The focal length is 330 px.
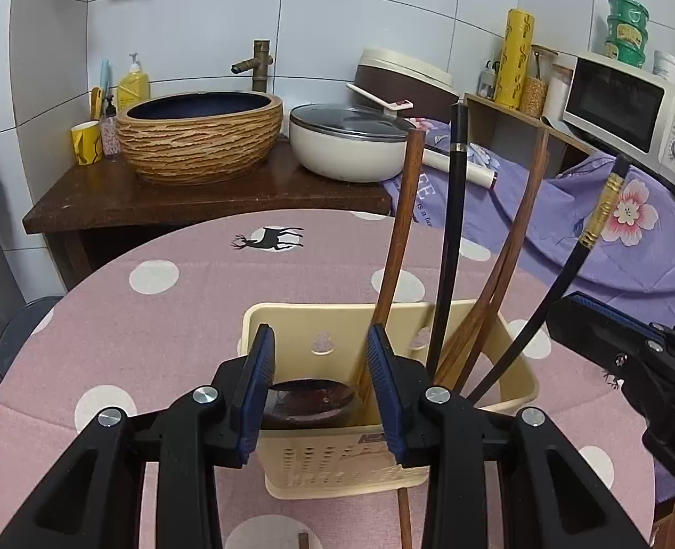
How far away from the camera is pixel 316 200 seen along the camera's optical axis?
60.7 centimetres

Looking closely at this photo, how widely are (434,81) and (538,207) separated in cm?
44.0

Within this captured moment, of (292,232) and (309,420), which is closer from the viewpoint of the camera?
(309,420)

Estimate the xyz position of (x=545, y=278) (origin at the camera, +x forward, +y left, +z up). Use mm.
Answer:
(604, -449, -17)

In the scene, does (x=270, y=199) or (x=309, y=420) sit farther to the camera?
(x=270, y=199)

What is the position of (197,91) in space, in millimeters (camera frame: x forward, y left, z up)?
(789, 409, 532)

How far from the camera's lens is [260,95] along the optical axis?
711mm

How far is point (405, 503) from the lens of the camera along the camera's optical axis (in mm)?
215

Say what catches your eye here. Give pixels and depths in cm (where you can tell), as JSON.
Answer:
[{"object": "cream plastic basket", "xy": [341, 463], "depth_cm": 15.1}, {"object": "microwave", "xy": [634, 112]}, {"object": "dark spoon", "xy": [310, 402], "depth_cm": 12.0}, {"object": "round pink dotted table", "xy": [160, 320], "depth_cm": 33.0}, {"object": "white lidded pan", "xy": [347, 144], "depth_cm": 58.0}, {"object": "woven basin", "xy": [200, 135], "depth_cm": 50.0}]

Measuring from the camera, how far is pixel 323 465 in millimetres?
150

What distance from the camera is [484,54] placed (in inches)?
36.58

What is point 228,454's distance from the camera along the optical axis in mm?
68

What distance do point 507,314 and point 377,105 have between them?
59.0 centimetres

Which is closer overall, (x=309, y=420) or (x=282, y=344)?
(x=309, y=420)

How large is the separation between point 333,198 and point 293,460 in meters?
0.53

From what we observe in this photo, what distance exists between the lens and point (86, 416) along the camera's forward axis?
21.9 cm

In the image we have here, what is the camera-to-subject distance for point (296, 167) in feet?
2.35

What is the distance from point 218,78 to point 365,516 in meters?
1.02
